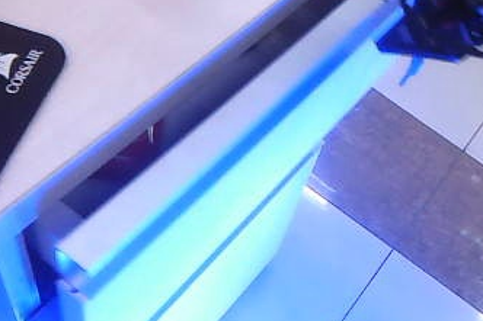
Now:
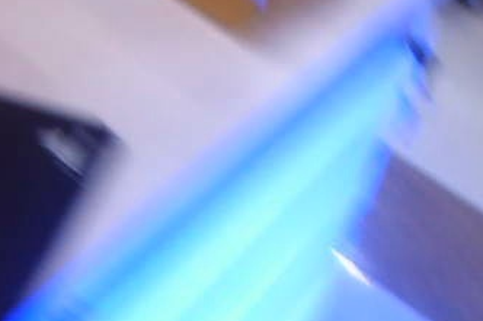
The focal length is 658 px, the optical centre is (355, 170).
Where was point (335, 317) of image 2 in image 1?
[304, 245]
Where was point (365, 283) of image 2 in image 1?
[336, 213]
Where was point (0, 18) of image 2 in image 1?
out of view
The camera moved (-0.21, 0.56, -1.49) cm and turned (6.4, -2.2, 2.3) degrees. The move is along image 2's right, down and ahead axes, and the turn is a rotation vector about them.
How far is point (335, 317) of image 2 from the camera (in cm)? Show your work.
Same point in image 1: (304, 245)
Lens distortion: small
Without the rotation = (304, 245) rotated by (-6.4, 2.2, -2.3) degrees = (333, 322)
Shift in y = 322 - 317 = 5 px, too small to triangulate
Estimated depth ~ 120.4 cm
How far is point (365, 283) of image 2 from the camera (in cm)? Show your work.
Same point in image 1: (336, 213)
Lens distortion: small
Without the rotation = (336, 213) rotated by (-6.4, 2.2, -2.3) degrees = (364, 288)
Shift in y = 288 - 283 = 5 px, too small to triangulate
Estimated depth ~ 126.2 cm
